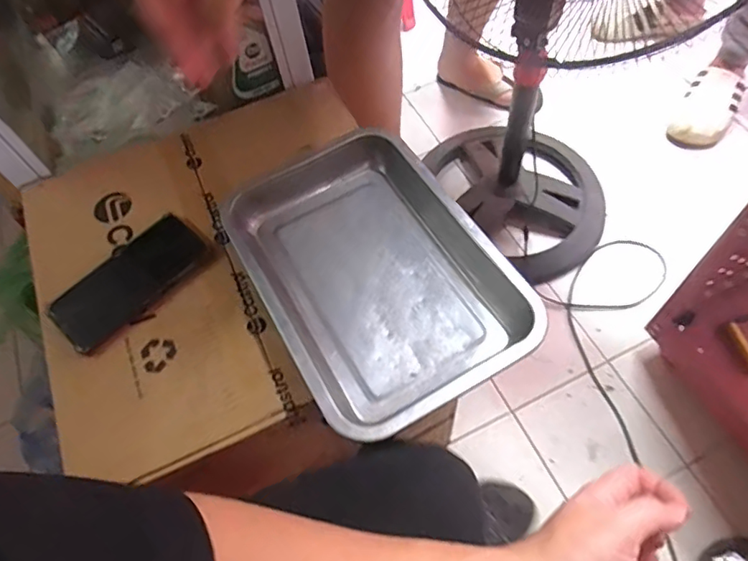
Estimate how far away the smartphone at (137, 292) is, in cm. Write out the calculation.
Edge pixels: (63, 335), (196, 232)
Physical span parallel to the image plane ≈ 17.4 cm
Span in pixels = √((196 − 63)² + (335 − 232)²) = 168 px
Focal length ≈ 530 px
Distance from the camera = focal length × physical span / span in pixels = 530 × 17.4 / 168 = 54.9 cm
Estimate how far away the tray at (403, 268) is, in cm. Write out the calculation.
Edge pixels: (315, 153), (453, 400)
Physical span parallel to the image plane ≈ 27.4 cm
Span in pixels = √((453 − 315)² + (400 − 153)²) = 283 px
Distance from the camera = focal length × physical span / span in pixels = 530 × 27.4 / 283 = 51.3 cm
